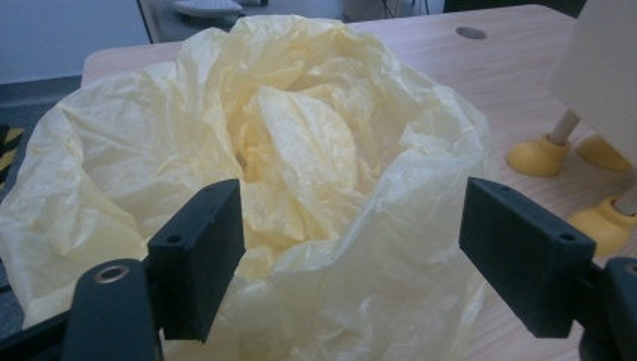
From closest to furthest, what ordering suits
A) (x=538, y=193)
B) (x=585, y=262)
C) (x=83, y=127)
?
(x=585, y=262), (x=83, y=127), (x=538, y=193)

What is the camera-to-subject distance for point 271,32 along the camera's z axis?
0.19 metres

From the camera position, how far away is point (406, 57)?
44.7cm

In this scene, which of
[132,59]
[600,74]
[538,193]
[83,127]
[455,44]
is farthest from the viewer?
[455,44]

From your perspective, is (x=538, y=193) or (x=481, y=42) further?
(x=481, y=42)

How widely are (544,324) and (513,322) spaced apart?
0.529 ft

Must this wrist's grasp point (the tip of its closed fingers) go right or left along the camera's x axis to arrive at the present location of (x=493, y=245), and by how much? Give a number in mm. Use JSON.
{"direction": "right", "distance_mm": 36}

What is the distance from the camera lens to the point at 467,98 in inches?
14.96

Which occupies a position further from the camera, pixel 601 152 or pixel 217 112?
pixel 601 152

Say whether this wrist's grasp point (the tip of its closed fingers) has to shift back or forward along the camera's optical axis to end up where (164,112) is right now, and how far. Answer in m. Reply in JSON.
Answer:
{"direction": "forward", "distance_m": 0.057}

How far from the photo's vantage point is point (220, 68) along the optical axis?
7.26 inches

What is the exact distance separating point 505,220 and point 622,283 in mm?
26

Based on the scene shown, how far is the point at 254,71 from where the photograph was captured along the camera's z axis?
19.8cm

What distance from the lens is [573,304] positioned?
2.64 inches

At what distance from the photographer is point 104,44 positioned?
1.26 m

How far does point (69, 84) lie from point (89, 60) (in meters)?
1.16

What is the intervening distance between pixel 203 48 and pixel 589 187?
13.00 inches

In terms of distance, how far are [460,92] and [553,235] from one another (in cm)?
36.3

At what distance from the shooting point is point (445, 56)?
1.500ft

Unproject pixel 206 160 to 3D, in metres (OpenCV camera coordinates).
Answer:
(-0.062, -0.011, 0.179)

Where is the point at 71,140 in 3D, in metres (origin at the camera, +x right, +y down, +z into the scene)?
(-0.112, -0.018, 0.146)

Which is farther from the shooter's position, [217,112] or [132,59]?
[132,59]

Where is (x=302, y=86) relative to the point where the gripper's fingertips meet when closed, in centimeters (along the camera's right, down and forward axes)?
(-2.0, -6.9, 9.9)

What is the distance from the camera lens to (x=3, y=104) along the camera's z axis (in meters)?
1.26

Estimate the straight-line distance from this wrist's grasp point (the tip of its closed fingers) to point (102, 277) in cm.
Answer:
7.4

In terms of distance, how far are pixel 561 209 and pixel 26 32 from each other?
5.286 feet

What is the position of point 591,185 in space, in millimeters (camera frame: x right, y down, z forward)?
(241, 4, 287)
